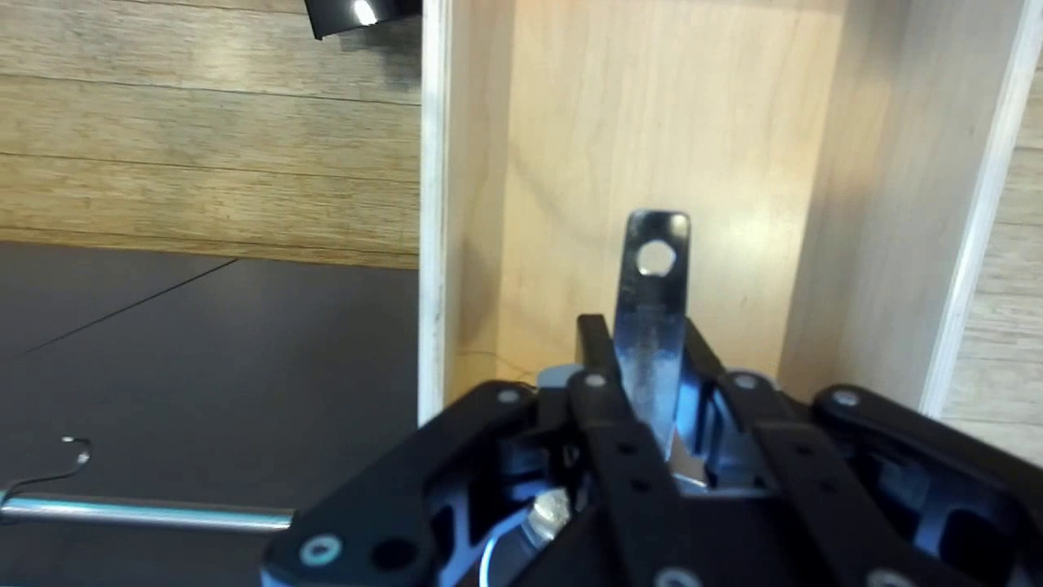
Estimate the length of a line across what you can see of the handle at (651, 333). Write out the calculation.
Physical span ≈ 1.8 cm
Opposite edges: (615, 331), (685, 335)
Span in the image = √((685 - 615)² + (335 - 331)²) = 70 px
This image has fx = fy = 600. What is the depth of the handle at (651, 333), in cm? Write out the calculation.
Distance = focal length · physical span / span in the image = 600 · 1.8 / 70 = 15.4 cm
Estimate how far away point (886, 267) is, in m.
0.339
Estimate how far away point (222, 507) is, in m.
0.341
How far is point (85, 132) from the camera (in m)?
1.139
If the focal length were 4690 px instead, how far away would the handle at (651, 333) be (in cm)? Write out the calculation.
Distance = focal length · physical span / span in the image = 4690 · 1.8 / 70 = 120.6 cm
